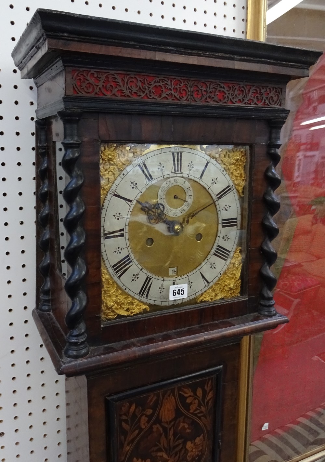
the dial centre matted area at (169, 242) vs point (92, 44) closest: Point (92, 44)
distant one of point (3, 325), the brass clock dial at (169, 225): Point (3, 325)
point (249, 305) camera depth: 104.3 cm
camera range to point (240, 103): 96.2 cm
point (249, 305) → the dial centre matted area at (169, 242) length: 20.4 cm
